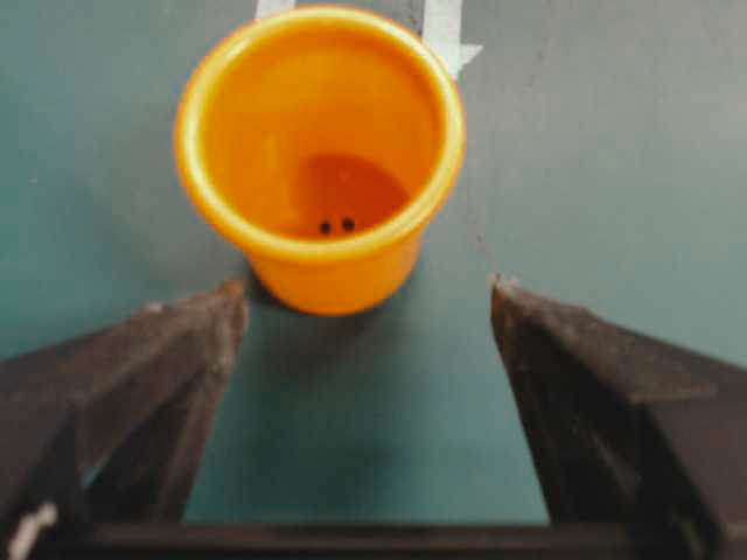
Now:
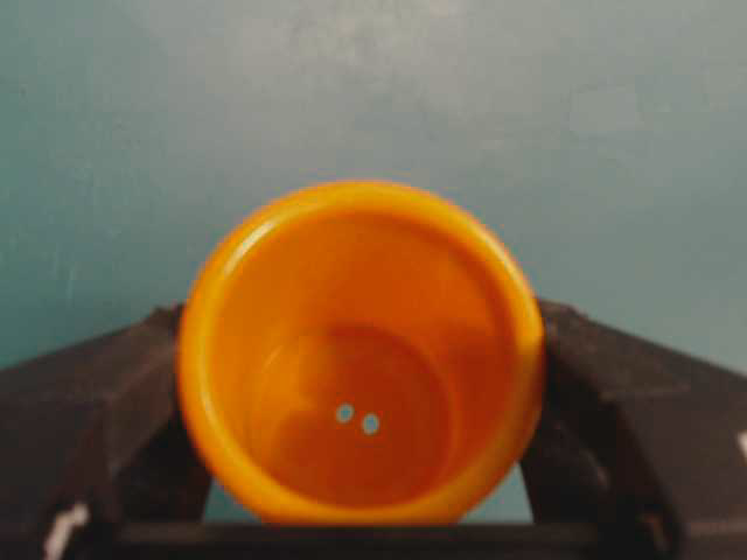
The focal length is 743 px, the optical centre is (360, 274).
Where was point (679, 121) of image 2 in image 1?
out of view
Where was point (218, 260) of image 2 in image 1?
moved
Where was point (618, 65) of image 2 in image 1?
out of view
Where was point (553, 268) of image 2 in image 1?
out of view
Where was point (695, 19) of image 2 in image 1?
out of view
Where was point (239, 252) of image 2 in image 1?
moved
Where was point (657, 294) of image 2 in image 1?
out of view
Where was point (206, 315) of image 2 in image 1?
moved
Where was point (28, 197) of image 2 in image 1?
out of view
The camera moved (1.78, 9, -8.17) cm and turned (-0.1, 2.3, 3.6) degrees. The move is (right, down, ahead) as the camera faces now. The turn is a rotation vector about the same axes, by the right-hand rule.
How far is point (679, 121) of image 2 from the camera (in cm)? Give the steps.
Match in image 1: out of view, so can't triangulate
Estimated depth ≈ 24.7 cm
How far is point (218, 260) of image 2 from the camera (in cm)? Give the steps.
Match in image 1: it moved, so can't triangulate
Estimated depth ≈ 12.5 cm
